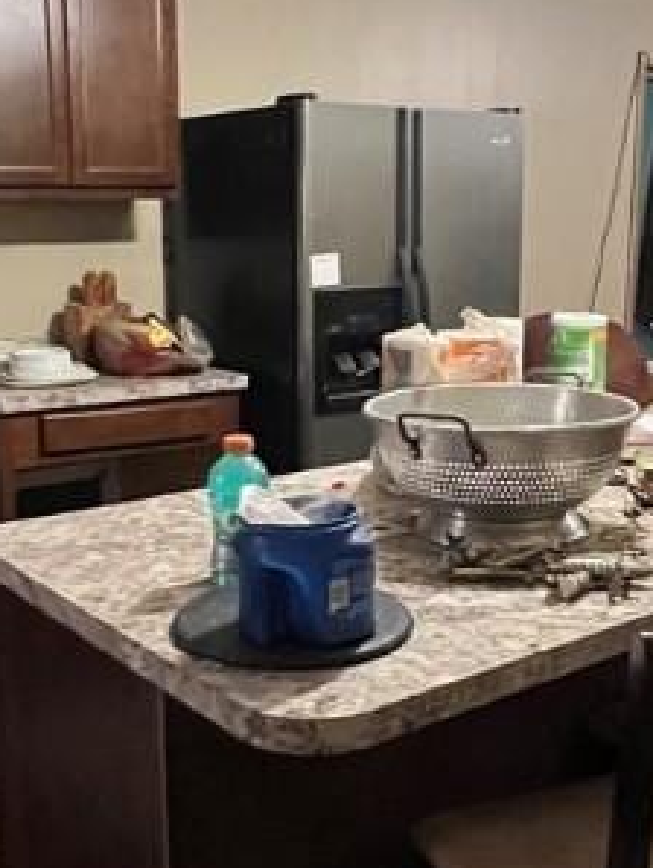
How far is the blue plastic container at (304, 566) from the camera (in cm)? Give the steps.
Opposite edges: (306, 502), (306, 653)
Actual span ≈ 16.0 cm
Span in pixels = 653 − 502 = 151 px
Focal length ≈ 1110 px
Depth = focal length × actual span ÷ span in pixels = 1110 × 16.0 ÷ 151 = 117.6 cm
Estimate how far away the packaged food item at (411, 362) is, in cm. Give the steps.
Opposite edges: (411, 325), (411, 388)
Actual span ≈ 10.5 cm
Span in pixels = 388 − 325 = 63 px
Depth = focal length × actual span ÷ span in pixels = 1110 × 10.5 ÷ 63 = 185.0 cm
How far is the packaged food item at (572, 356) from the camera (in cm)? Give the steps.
Opposite edges: (583, 311), (584, 389)
Actual span ≈ 13.3 cm
Span in pixels = √((584 − 583)² + (389 − 311)²) = 78 px
Depth = focal length × actual span ÷ span in pixels = 1110 × 13.3 ÷ 78 = 189.3 cm
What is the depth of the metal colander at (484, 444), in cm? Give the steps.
Opposite edges: (365, 415), (638, 415)
Actual span ≈ 35.7 cm
Span in pixels = 638 − 365 = 273 px
Depth = focal length × actual span ÷ span in pixels = 1110 × 35.7 ÷ 273 = 145.2 cm
